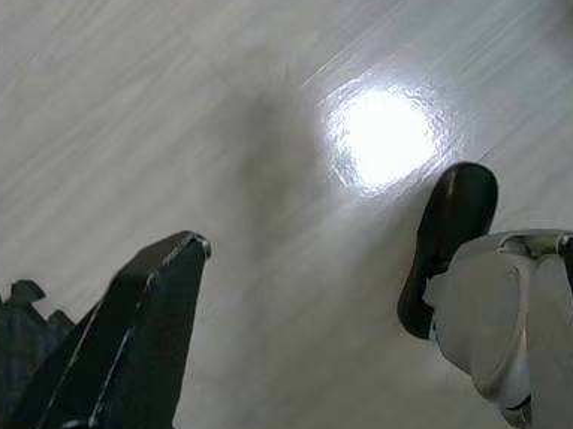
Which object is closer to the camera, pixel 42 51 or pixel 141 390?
pixel 141 390

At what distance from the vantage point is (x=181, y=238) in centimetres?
10.7

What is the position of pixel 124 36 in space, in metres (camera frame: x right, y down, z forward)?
(-0.168, -0.186, 0.635)

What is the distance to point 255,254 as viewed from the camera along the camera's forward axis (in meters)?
0.634

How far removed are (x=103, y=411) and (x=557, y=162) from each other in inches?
23.50

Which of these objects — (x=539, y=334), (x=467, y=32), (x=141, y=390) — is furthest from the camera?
(x=467, y=32)

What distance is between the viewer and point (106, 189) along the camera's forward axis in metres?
0.659

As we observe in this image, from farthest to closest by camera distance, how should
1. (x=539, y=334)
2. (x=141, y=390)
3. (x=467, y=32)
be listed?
(x=467, y=32)
(x=539, y=334)
(x=141, y=390)

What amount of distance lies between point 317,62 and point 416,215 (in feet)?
0.619

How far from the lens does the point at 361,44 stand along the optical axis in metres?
0.597

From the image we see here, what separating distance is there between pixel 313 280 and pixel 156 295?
546 mm

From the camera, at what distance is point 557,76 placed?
0.578m

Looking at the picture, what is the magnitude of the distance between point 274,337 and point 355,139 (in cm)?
21.9

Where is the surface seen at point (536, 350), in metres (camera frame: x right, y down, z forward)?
(0.053, 0.029, 0.127)

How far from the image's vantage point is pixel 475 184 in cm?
58.0

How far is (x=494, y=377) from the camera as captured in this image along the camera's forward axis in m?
0.287

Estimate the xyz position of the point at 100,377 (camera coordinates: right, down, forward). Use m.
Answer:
(-0.022, 0.019, 0.076)

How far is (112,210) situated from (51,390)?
0.606 m

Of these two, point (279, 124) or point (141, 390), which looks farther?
point (279, 124)

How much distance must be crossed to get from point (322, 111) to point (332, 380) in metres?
0.279

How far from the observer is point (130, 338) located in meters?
0.081

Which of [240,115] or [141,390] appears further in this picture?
[240,115]

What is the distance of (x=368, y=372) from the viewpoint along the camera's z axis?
0.644 metres
